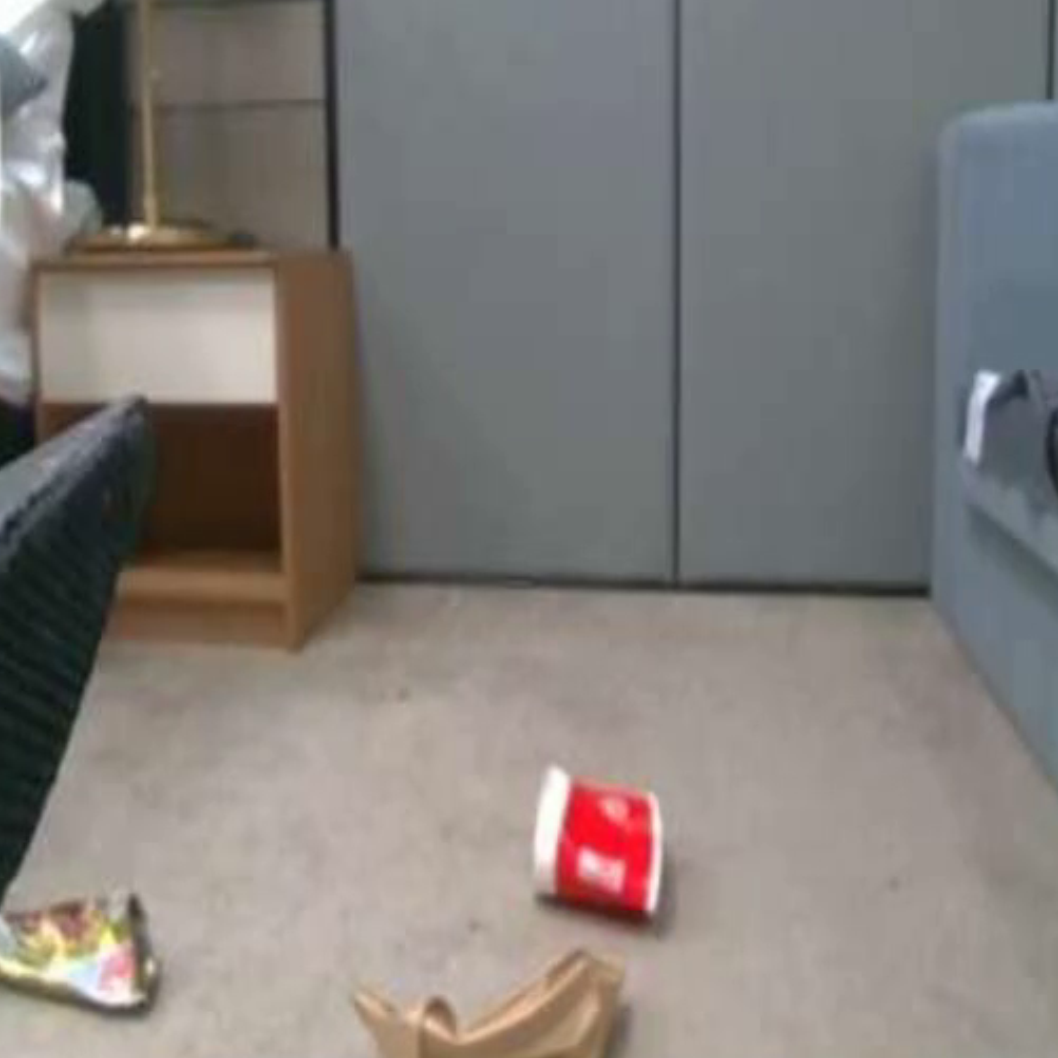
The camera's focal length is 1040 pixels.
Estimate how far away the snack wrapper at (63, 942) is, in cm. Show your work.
True span: about 8.0 cm
Edges: (57, 904), (73, 1003)
Span in the image = sqrt((73 - 57)^2 + (1003 - 904)^2) = 100 px
Depth = focal length * true span / span in the image = 1040 * 8.0 / 100 = 83.2 cm
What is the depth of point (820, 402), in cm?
161.9
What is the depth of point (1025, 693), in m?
1.14
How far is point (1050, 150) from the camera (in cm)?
137.7
